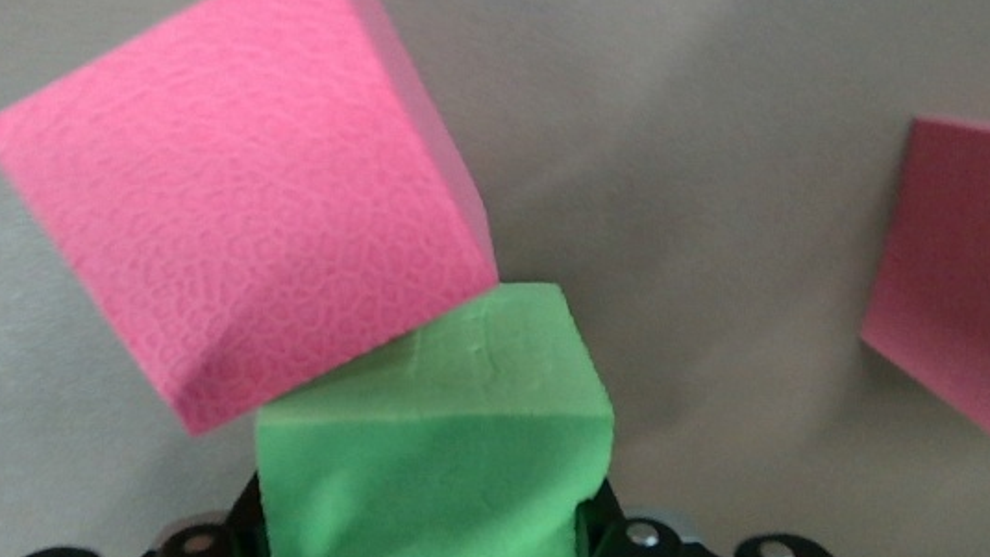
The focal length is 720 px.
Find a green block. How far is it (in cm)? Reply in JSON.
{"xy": [430, 469], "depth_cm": 11.5}
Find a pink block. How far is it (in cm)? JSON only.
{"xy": [248, 182], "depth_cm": 9.7}
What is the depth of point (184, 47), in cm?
9.2
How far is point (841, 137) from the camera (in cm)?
17.3
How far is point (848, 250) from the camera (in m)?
0.180
